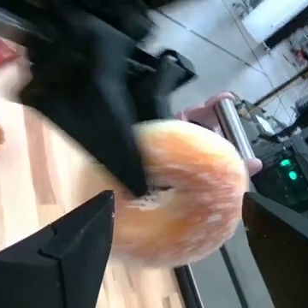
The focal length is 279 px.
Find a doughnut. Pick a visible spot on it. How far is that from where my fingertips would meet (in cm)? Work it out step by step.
Where the fingertips would meet: at (180, 203), depth ≈ 10.9 cm
Doughnut: at (192, 197), depth ≈ 13.2 cm
Forward = object depth - fingertip depth = 13.2 - 10.9 = 2.3 cm
Right of the fingertips ≈ 0.8 cm
Down from the fingertips ≈ 0.1 cm
Total distance = √(forward² + right² + down²) = √(2.3² + 0.8² + 0.1²) = 2.4 cm
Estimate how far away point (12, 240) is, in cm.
34.9
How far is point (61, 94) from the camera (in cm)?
13.3
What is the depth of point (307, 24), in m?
4.52
